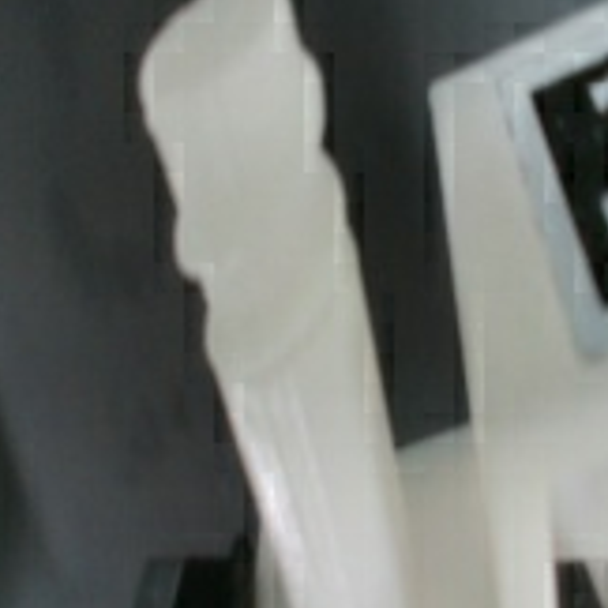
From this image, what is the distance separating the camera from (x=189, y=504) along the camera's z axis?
0.15 m

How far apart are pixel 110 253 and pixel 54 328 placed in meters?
0.02

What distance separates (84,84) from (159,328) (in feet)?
0.12

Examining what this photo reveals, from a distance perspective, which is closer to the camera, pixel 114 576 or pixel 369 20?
pixel 369 20

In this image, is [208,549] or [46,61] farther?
[208,549]

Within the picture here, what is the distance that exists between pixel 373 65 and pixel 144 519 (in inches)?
3.39

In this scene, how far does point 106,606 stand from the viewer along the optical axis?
161 mm

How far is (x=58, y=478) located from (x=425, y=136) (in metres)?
0.10

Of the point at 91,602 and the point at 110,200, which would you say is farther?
the point at 91,602

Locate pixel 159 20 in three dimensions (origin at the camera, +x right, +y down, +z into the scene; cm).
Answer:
(-3.1, -3.4, 12.8)

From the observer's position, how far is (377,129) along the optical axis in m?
0.13

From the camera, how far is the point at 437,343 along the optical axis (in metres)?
0.14

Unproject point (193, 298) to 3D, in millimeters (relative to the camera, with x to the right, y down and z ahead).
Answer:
(-26, -1, 142)

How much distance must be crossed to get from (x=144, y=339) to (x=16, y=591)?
5.4 centimetres

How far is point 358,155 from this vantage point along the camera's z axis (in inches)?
5.28

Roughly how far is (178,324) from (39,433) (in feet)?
0.12

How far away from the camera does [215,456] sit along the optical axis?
0.496 ft

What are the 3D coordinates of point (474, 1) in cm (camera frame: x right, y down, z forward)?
(3.7, -3.7, 12.7)

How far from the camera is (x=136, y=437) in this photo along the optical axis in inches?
5.90

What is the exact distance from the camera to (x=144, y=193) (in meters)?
0.14

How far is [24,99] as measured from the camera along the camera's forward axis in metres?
0.13
